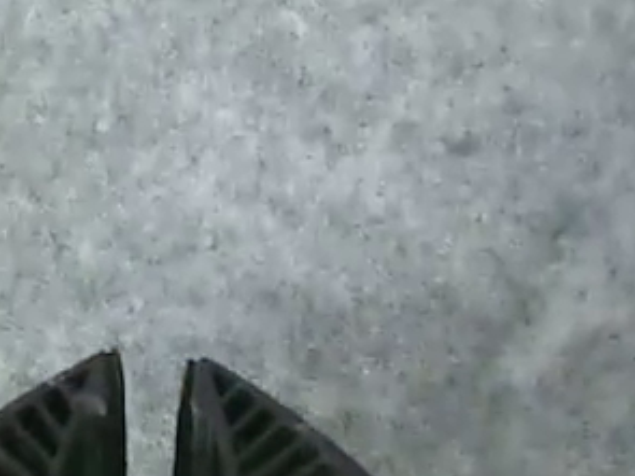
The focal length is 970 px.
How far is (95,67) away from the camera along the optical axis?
165mm

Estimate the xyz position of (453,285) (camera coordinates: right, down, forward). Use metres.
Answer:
(0.022, 0.008, 0.164)

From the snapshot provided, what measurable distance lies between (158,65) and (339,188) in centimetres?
3.8

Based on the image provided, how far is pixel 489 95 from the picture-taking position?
0.172 meters

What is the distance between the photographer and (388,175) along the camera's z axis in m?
0.167

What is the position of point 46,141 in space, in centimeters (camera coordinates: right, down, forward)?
(-4.6, -1.7, 16.2)

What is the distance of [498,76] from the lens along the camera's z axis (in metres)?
0.172

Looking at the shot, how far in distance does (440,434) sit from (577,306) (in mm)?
31

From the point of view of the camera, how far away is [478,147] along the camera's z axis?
169mm

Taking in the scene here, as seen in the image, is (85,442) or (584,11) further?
(584,11)

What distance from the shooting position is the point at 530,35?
17.5 cm

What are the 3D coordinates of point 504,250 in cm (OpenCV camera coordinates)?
(3.1, 0.2, 16.6)

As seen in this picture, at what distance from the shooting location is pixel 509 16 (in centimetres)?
17.5

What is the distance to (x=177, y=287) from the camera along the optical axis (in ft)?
0.522

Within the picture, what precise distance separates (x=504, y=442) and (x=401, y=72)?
0.210ft

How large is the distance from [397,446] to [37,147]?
0.077m

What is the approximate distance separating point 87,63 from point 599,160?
89 millimetres

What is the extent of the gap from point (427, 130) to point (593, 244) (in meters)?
0.033

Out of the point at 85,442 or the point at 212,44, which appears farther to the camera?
the point at 212,44

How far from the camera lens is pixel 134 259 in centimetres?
15.9
